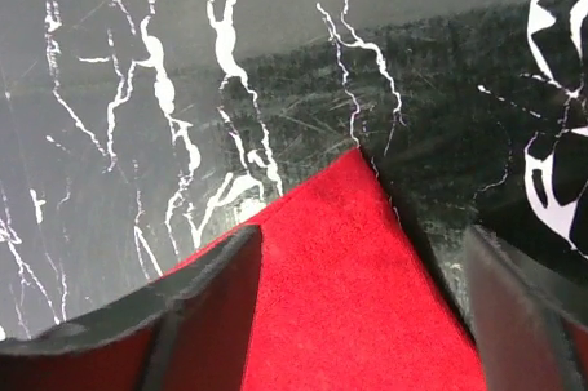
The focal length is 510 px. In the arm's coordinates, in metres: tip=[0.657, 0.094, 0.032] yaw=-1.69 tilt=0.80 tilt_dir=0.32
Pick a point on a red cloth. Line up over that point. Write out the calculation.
Red cloth: pixel (363, 378)
Going straight down, the gripper lands at: (379, 224)
Offset right in the image ~ -0.007 m
Offset up in the image ~ -0.058 m
Image right, in the arm's axes = (cos(yaw), sin(yaw)) = (cos(-1.69), sin(-1.69)) = (-0.119, -0.993)
Image up, in the arm's axes = (-sin(yaw), cos(yaw)) = (0.993, -0.119)
Move = offset right * image right + offset up * image up = -0.007 * (-0.119, -0.993) + (-0.058) * (0.993, -0.119) = (-0.057, 0.014) m
New position = tip + move = (0.657, 0.094) + (-0.057, 0.014) = (0.600, 0.108) m
Length of the move = sqrt((-0.057)**2 + 0.014**2) = 0.059 m
Already lined up (within 0.02 m)? 0.059 >= 0.02, so no
